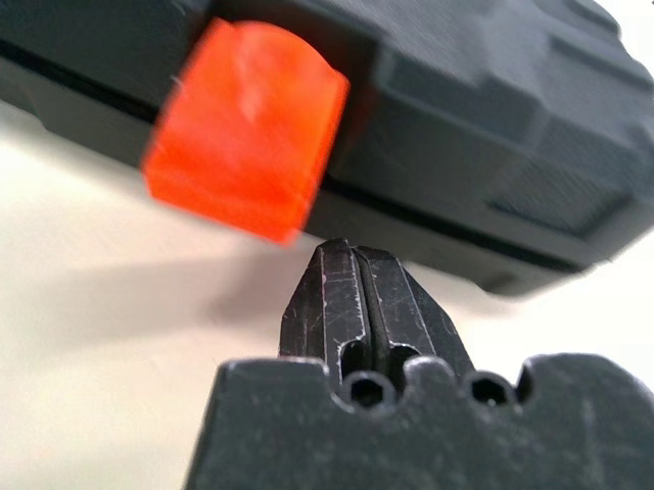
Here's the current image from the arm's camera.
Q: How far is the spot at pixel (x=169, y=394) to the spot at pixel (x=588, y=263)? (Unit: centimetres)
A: 11.5 centimeters
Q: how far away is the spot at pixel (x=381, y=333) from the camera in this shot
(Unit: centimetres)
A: 6.5 centimeters
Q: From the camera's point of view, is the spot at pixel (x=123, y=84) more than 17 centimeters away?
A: no
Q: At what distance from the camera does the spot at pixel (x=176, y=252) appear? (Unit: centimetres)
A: 11.1 centimeters
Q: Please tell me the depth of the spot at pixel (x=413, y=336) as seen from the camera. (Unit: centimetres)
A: 6.3 centimeters
